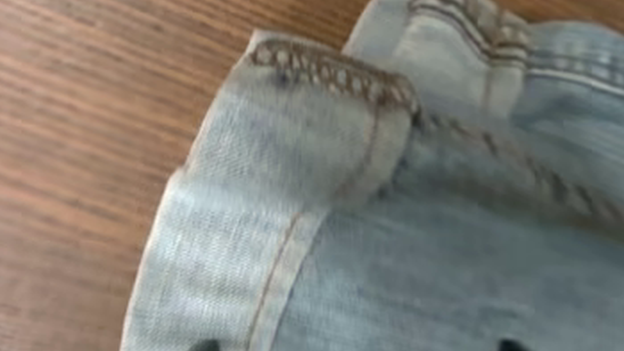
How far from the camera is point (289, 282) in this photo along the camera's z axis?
143 millimetres

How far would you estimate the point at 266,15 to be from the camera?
5.15 inches

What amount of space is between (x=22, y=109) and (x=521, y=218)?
0.12 metres

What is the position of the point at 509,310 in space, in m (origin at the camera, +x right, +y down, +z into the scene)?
(0.054, 0.037, 0.154)

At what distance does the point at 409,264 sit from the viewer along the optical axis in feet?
0.48

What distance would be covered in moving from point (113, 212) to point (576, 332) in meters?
0.13

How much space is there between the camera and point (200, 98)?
0.13 meters

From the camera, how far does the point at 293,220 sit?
0.455 ft

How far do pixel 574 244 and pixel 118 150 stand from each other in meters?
0.12

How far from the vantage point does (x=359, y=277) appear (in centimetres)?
14.6

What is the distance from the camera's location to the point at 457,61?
0.445ft

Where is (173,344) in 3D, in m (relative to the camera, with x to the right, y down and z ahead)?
(-0.032, 0.040, 0.140)

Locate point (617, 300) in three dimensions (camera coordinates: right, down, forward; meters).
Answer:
(0.087, 0.036, 0.158)

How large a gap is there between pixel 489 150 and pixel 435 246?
2.8 centimetres

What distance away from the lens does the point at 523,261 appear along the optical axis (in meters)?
0.15

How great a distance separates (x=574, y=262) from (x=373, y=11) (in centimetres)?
8.7

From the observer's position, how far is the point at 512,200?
14.5 centimetres

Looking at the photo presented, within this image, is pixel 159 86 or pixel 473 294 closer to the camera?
pixel 159 86

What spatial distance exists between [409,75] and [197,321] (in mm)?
76
